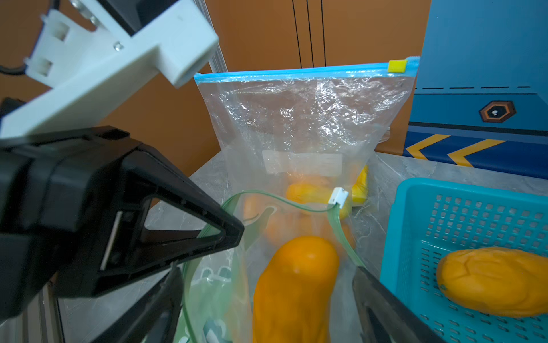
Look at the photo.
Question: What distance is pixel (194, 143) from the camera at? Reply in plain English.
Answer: The depth at pixel (194, 143) is 725 millimeters.

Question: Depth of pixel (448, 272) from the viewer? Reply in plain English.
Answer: From the viewpoint of this photo, pixel (448, 272) is 248 millimeters away.

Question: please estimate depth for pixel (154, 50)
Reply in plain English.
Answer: The distance between the lens and pixel (154, 50) is 83 millimeters.

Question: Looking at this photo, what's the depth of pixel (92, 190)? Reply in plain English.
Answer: Relative to the camera, pixel (92, 190) sits at a depth of 67 millimeters.

